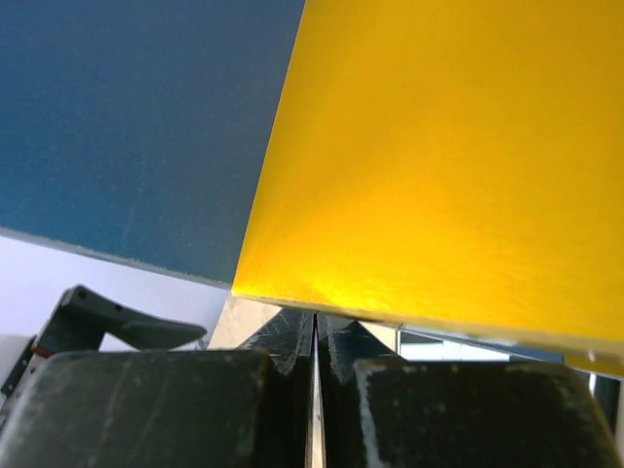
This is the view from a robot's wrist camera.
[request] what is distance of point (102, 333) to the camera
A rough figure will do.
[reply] Roughly 35 centimetres.
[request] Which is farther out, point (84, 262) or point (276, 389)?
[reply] Point (84, 262).
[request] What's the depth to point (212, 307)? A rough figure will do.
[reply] Roughly 82 centimetres.
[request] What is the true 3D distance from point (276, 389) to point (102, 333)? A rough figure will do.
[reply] Roughly 37 centimetres.
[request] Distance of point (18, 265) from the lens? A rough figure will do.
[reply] Roughly 64 centimetres.
